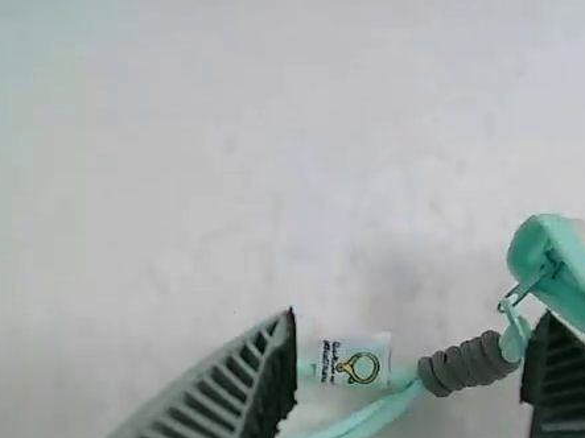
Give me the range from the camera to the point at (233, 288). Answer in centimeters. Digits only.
27
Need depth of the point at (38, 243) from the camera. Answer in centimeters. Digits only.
28
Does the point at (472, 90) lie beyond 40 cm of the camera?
No
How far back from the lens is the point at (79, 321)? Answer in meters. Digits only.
0.26
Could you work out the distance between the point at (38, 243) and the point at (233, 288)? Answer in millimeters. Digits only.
91
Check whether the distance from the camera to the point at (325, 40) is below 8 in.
No
